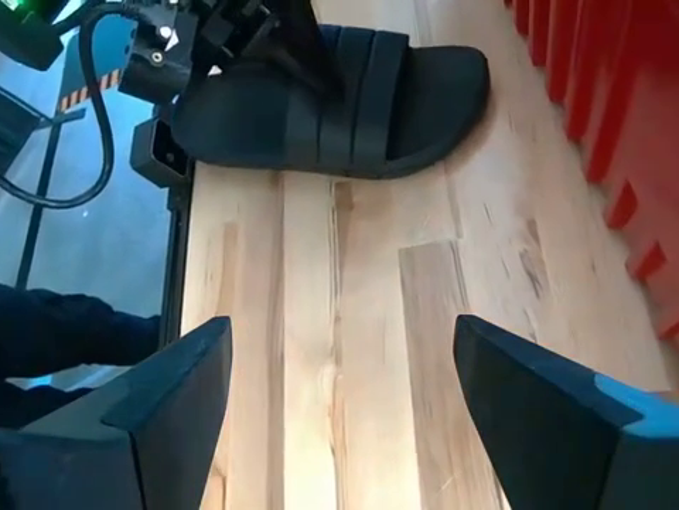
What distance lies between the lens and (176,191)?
413 mm

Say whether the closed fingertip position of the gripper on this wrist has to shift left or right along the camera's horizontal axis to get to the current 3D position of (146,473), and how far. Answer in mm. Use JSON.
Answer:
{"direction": "left", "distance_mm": 28}

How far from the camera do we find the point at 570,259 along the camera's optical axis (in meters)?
0.278

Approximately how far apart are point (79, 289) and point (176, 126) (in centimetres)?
151.1

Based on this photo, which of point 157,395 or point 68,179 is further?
point 68,179

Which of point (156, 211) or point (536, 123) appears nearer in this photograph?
point (536, 123)

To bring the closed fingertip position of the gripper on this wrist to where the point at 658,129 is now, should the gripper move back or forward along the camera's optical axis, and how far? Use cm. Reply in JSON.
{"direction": "forward", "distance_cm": 7.8}

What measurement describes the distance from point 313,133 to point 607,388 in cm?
29.2

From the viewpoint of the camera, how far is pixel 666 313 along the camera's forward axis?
0.796 ft

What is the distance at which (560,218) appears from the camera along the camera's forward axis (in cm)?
28.8

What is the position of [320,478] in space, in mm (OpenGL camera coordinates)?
(-12, -139, -284)

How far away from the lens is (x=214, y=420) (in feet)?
0.292

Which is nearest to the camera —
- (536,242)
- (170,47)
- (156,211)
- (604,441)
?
(604,441)

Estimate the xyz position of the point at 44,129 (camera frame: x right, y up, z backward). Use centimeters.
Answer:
(-142.7, 60.6, -209.8)

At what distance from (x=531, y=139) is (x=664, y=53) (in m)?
0.147

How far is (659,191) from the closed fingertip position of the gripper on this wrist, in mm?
171

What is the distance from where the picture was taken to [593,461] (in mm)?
65

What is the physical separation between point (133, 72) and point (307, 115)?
0.138 metres

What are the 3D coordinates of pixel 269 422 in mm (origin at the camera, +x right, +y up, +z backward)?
(-48, -114, -308)

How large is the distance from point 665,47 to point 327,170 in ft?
0.742

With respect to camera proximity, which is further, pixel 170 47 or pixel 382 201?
pixel 382 201

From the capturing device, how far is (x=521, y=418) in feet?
0.267

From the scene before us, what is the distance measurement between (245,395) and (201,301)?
0.089m

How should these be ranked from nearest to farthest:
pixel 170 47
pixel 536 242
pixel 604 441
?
pixel 604 441
pixel 170 47
pixel 536 242

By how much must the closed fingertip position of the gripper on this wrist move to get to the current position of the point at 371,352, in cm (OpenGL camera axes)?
(1.8, -4.4, -19.2)

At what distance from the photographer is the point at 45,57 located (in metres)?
0.205

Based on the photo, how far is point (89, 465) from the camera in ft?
0.153
